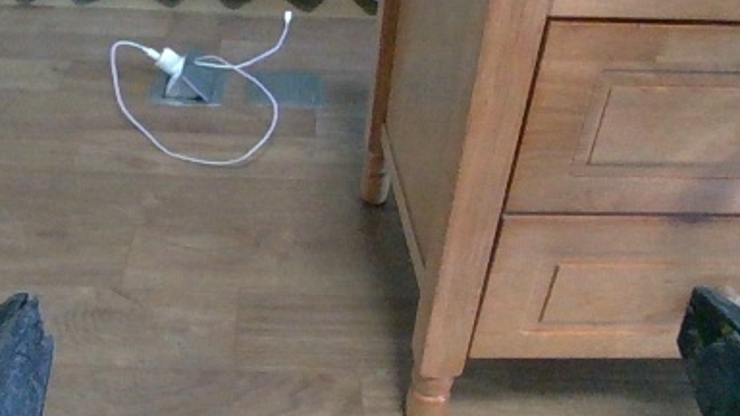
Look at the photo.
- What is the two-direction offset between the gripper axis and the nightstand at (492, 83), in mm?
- right by 121 mm / down by 116 mm
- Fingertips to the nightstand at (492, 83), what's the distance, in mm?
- 390 mm
